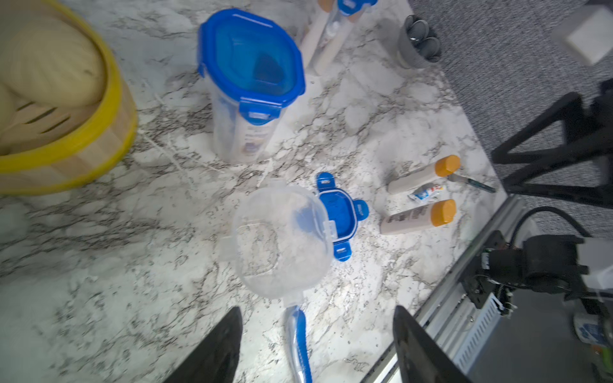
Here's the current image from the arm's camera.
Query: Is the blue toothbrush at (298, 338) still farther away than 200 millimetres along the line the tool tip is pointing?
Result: Nope.
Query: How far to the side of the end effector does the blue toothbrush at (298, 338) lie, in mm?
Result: About 18 millimetres to the left.
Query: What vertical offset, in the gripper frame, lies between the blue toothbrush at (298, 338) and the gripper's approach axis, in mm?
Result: Nudge it 178 millimetres down.
